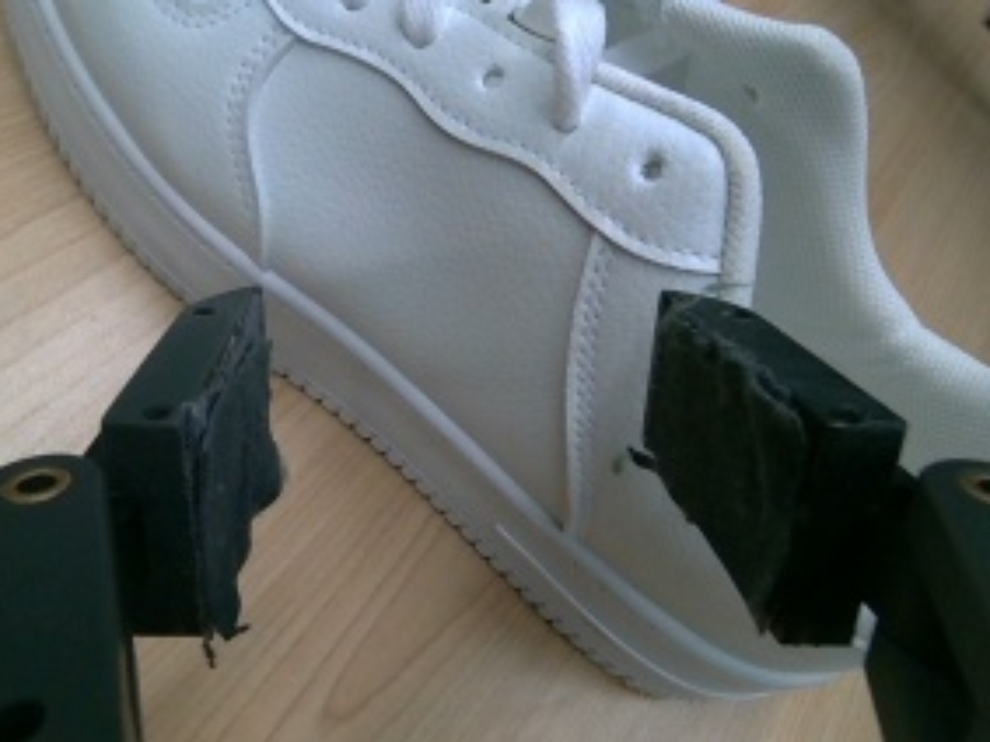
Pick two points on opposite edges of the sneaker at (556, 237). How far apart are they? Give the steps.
True size ≈ 11.4 cm
Edges: (375, 443), (750, 18)
Size in pixels = √((750 − 375)² + (443 − 18)²) = 567 px
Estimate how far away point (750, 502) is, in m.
0.079
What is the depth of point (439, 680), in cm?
17.0
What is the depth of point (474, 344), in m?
0.142
